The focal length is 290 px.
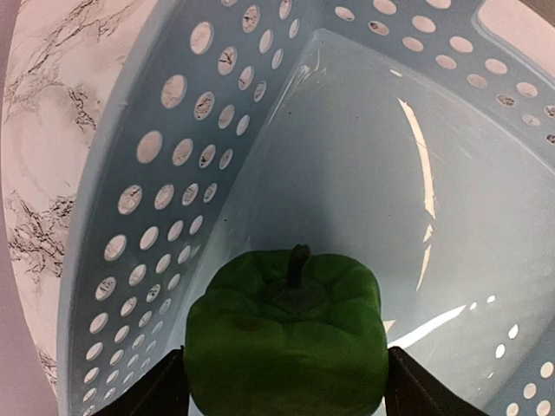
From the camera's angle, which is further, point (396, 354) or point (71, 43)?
point (71, 43)

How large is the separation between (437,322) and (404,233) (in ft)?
0.166

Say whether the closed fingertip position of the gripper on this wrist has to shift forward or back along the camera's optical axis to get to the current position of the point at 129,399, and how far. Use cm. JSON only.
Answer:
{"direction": "back", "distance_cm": 3.4}

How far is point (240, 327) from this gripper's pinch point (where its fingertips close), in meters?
0.028

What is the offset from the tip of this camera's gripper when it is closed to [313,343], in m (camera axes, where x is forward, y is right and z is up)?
(-0.016, 0.008, 0.017)

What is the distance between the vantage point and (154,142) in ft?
0.223

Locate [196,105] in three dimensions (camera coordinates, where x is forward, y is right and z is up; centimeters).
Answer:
(7.6, -2.4, 3.0)

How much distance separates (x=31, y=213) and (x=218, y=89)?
206 millimetres

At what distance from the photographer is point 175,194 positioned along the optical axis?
90 millimetres

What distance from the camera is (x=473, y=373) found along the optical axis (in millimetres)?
124

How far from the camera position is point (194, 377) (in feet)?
0.250

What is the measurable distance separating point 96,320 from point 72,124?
0.144 m

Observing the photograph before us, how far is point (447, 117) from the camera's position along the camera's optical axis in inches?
4.40

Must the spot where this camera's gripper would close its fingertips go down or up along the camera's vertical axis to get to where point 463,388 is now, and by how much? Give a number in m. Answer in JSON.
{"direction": "down", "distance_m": 0.048}

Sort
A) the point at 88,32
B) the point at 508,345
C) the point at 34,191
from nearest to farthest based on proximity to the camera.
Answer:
1. the point at 508,345
2. the point at 88,32
3. the point at 34,191

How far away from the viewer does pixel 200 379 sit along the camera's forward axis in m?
0.076

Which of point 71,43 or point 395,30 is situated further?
point 71,43

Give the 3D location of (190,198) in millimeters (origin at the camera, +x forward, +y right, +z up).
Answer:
(102, -33, 5)

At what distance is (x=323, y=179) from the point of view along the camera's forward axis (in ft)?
0.415

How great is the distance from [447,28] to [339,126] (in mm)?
62

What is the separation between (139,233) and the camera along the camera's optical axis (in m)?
0.081

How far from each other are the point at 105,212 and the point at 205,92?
1.67 inches

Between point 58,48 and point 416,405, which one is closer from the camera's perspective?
point 416,405

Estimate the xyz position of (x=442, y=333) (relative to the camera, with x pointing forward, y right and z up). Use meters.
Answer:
(0.125, 0.081, -0.060)

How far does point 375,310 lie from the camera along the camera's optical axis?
9.0 cm

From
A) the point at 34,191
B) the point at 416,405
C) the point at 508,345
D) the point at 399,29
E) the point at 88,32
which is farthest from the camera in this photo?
the point at 34,191

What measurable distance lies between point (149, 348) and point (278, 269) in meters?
0.090
